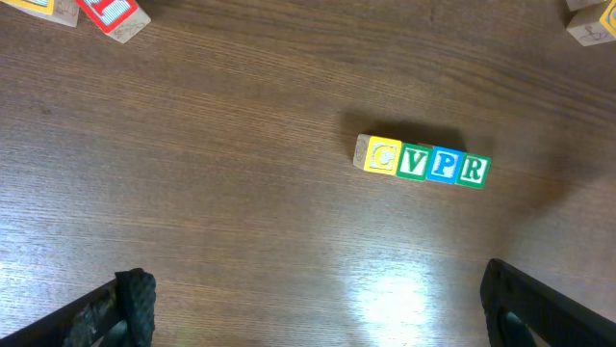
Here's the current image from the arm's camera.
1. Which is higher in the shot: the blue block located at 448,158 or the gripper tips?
the blue block located at 448,158
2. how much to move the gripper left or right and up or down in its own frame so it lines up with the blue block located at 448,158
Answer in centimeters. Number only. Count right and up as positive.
[12.4, -3.7]
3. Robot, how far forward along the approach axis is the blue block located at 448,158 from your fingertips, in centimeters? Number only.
18.3
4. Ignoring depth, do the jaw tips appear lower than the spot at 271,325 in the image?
no
